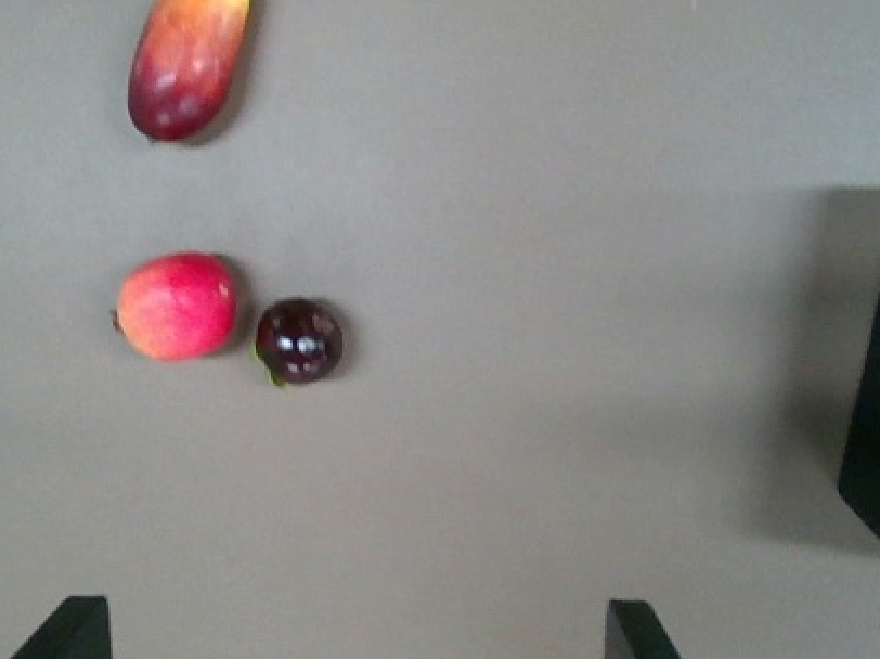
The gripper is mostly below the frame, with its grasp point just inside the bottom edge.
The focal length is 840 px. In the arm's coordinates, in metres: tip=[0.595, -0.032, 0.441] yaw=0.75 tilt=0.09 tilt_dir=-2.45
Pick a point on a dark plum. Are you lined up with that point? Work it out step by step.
Dark plum: pixel (300, 343)
Where the gripper would land: (453, 361)
Gap right in the picture ≈ -0.099 m
Gap up in the picture ≈ 0.018 m
Picture right, in the arm's axes = (cos(yaw), sin(yaw)) = (cos(0.75), sin(0.75)) = (0.732, 0.682)
Picture up, in the arm's axes = (-sin(yaw), cos(yaw)) = (-0.682, 0.732)
Move = gap right × picture right + gap up × picture up = -0.099 × (0.732, 0.682) + 0.018 × (-0.682, 0.732) = (-0.085, -0.054) m
New position = tip + move = (0.595, -0.032) + (-0.085, -0.054) = (0.510, -0.086) m
Distance to move = √((-0.085)² + (-0.054)²) = 0.101 m
Lined up (within 0.02 m)? 0.101 ≥ 0.02, so no
